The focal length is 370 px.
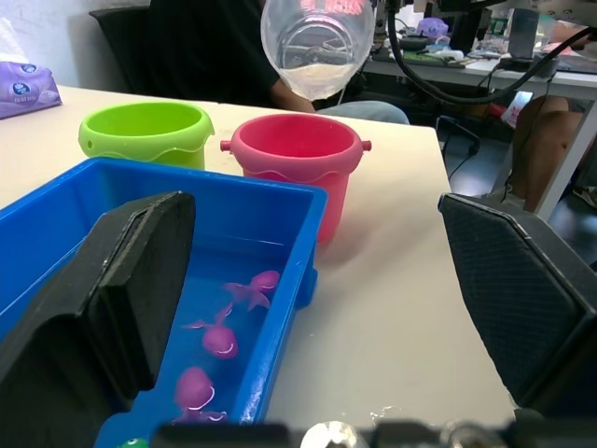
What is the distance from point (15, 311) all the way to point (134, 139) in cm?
14.9

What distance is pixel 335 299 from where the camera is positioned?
0.283 metres

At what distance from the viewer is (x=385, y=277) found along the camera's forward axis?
12.18 inches

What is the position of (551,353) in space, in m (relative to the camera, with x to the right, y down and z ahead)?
(0.042, 0.022, 0.060)

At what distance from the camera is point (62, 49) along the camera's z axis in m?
0.788

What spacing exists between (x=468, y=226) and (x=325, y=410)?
0.533 feet

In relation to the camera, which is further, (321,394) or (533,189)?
(533,189)

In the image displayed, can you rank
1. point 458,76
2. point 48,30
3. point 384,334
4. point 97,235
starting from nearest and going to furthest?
point 97,235
point 384,334
point 48,30
point 458,76

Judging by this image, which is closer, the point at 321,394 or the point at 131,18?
the point at 321,394

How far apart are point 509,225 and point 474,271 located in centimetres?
1.5

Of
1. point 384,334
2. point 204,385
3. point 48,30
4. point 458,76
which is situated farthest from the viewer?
point 458,76

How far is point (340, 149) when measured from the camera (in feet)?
1.141

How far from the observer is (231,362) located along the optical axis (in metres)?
0.218

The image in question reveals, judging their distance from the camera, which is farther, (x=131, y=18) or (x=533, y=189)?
(x=533, y=189)

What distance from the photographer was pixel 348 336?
0.829ft

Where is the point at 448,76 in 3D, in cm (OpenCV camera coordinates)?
(43.5, -42.5, 104.7)

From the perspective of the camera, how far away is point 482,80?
1018mm

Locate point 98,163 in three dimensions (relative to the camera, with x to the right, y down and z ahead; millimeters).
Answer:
(-157, -47, 287)

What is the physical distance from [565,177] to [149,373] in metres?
1.374

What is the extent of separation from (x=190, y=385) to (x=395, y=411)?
117mm

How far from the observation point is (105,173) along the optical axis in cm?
29.1

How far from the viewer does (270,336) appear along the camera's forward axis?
0.544 ft

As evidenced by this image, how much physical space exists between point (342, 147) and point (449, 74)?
87.9 centimetres
